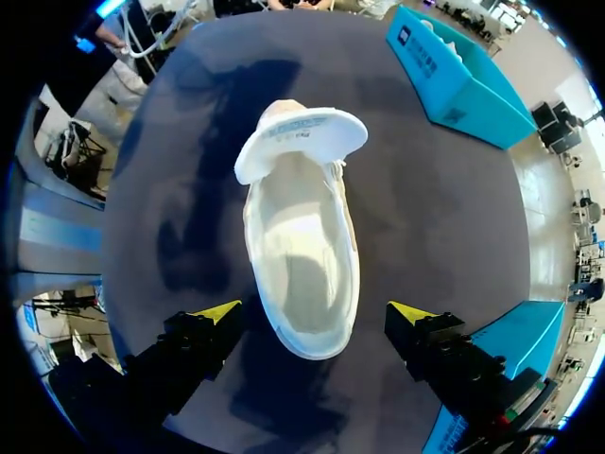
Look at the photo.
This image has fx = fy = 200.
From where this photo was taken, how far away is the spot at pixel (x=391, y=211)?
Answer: ~0.260 metres
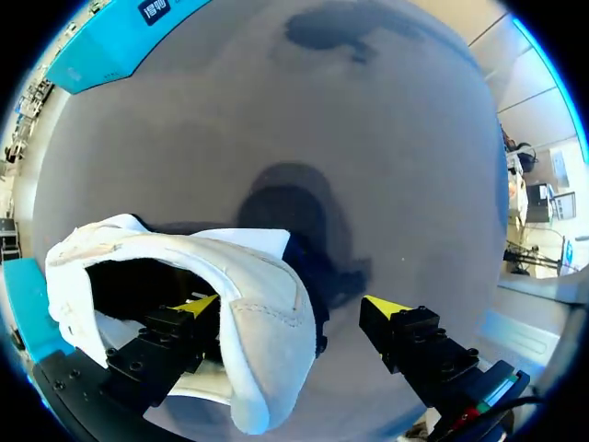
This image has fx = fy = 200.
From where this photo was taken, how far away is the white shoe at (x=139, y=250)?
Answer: ~0.066 metres
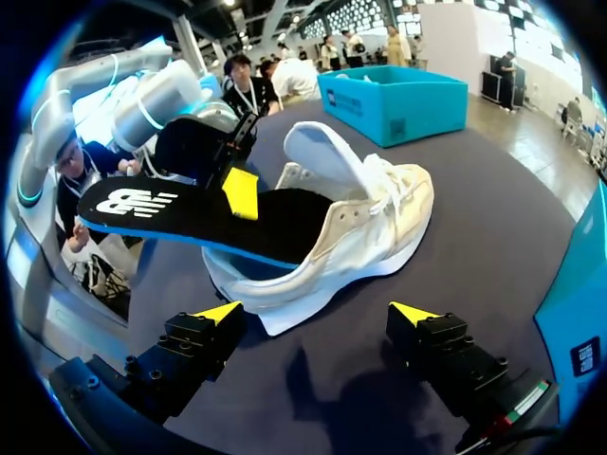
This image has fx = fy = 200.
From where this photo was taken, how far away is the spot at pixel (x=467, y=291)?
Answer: ~0.176 metres
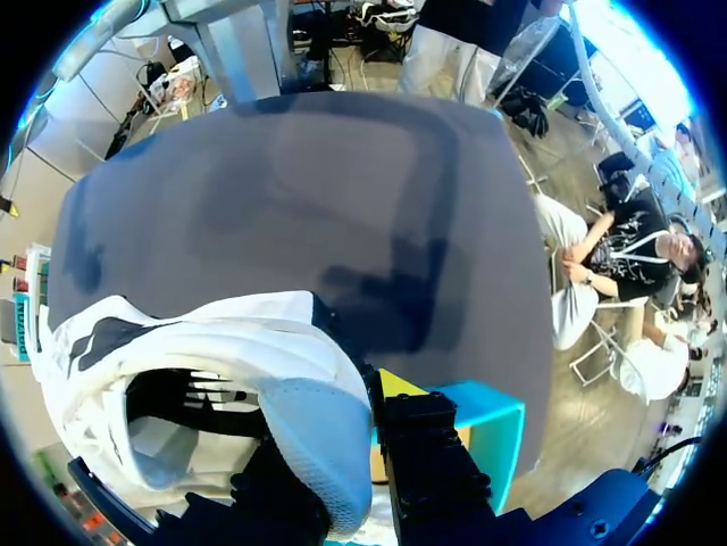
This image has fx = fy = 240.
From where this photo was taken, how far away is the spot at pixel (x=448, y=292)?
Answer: ~0.391 metres
